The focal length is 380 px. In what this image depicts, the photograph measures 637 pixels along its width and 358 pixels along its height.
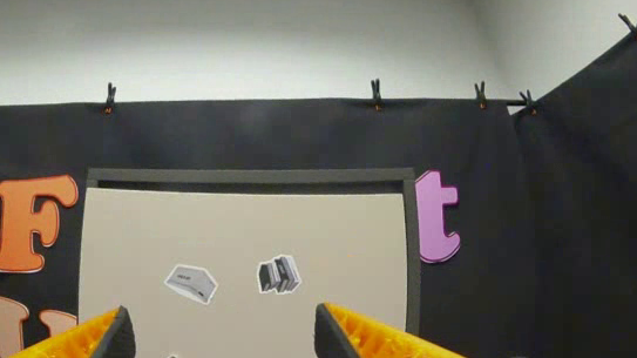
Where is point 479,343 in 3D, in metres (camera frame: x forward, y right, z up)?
(0.864, 0.449, -0.490)

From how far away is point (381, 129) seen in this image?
3.518ft

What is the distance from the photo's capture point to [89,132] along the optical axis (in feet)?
3.181

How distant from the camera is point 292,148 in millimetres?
1022

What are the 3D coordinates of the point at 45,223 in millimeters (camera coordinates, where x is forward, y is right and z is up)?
(856, -735, -159)

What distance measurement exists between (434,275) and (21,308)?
3.678 feet

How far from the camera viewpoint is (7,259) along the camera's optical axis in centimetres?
79.6

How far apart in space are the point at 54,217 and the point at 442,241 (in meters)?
1.051

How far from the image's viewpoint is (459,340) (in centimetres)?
89.3

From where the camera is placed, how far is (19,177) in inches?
34.46

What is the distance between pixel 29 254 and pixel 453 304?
45.28 inches

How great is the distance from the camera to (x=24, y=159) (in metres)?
0.899

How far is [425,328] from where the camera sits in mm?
905

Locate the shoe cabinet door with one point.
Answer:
[245,348]

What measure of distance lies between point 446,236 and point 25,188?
1.185m
